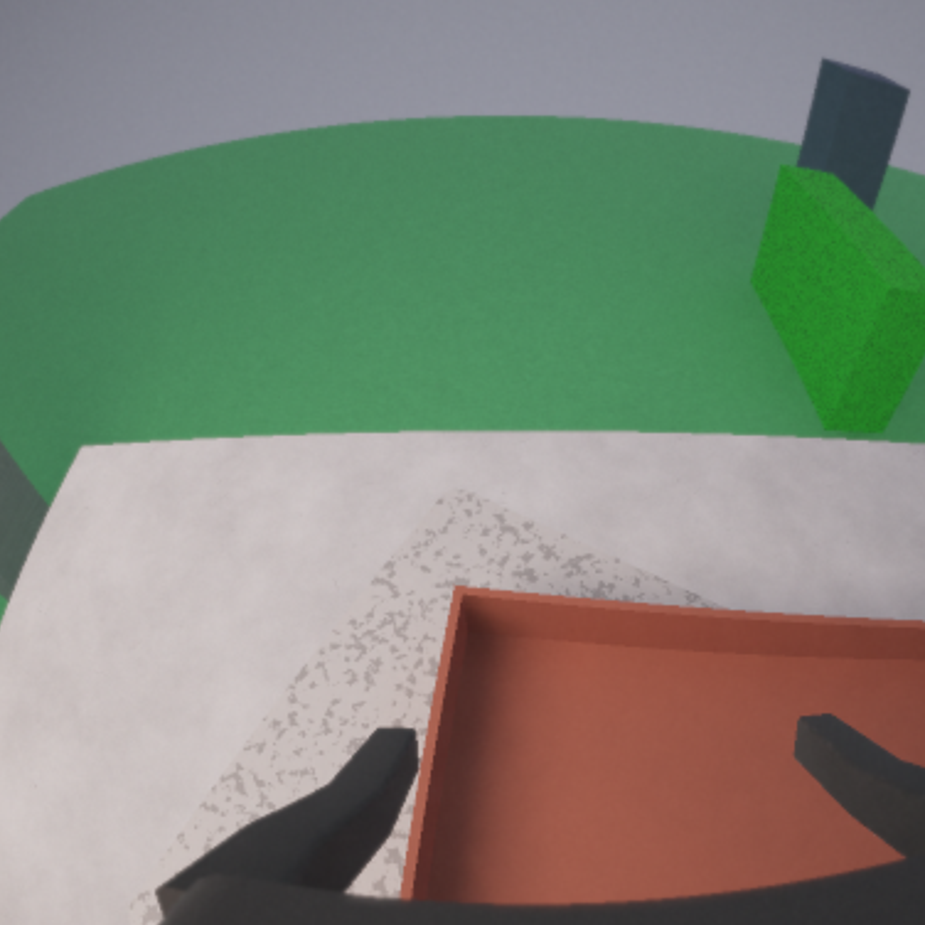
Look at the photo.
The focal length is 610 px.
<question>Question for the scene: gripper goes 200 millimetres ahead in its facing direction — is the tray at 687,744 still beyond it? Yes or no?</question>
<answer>No</answer>
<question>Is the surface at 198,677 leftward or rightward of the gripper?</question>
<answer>Left</answer>
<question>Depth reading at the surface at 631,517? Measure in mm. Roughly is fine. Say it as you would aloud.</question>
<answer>Three hundred fifty-nine millimetres</answer>
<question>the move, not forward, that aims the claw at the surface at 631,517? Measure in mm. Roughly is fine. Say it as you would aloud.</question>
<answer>Thirty-eight millimetres to the right and forty millimetres up</answer>
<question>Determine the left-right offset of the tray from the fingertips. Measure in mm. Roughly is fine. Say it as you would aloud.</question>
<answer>Fifty-four millimetres to the right</answer>
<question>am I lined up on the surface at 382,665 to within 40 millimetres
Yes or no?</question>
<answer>No</answer>
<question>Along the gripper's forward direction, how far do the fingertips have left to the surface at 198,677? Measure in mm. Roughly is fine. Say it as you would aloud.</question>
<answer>One hundred fifty-nine millimetres</answer>
